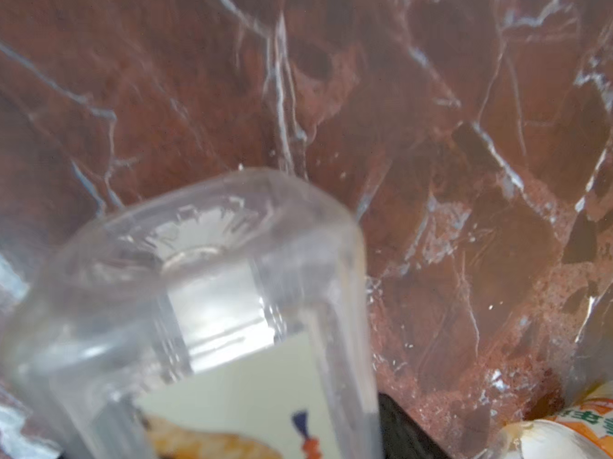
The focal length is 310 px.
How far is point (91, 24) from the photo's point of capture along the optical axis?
73mm

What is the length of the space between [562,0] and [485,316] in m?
0.124

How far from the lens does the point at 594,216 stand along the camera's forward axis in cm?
18.1

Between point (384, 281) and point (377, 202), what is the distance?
32 millimetres

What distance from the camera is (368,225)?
0.125 metres

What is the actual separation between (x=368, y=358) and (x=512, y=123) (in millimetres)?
108

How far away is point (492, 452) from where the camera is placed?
203mm

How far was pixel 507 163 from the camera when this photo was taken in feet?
0.483

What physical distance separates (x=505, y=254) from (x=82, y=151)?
0.581ft

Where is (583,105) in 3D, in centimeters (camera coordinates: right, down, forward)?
(11.5, -4.9, 15.7)

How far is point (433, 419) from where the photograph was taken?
17.2 centimetres

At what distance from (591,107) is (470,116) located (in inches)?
2.59

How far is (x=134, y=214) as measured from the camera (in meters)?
0.087

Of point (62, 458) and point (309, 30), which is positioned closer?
point (62, 458)

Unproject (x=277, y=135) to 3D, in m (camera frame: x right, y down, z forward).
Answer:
(-0.010, -0.029, 0.101)

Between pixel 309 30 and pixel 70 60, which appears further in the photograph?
pixel 309 30

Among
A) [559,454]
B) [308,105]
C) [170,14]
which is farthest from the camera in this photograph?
[559,454]

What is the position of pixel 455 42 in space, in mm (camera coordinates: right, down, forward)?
(51, -61, 122)

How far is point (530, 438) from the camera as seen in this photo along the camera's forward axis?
0.195m

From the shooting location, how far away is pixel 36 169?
7.4 centimetres

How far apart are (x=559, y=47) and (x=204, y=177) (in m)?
0.147

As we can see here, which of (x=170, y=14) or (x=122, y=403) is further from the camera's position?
(x=170, y=14)

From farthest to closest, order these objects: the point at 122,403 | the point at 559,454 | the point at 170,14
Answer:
the point at 559,454
the point at 170,14
the point at 122,403
